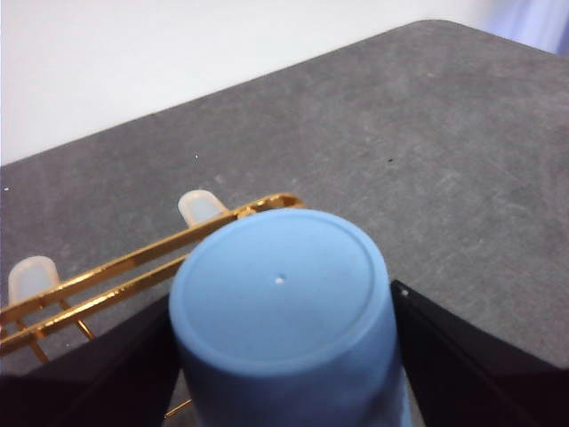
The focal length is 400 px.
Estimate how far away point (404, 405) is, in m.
0.115
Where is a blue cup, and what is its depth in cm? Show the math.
Location: (283, 320)
Edge pixels: (177, 342), (392, 310)
Size in the image = sqrt((392 - 177)^2 + (342 - 310)^2) = 217 px
Physical size ≈ 5.1 cm
Distance = focal length * physical size / size in the image = 400 * 5.1 / 217 = 9.4 cm
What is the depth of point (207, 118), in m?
0.546
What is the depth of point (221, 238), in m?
0.114
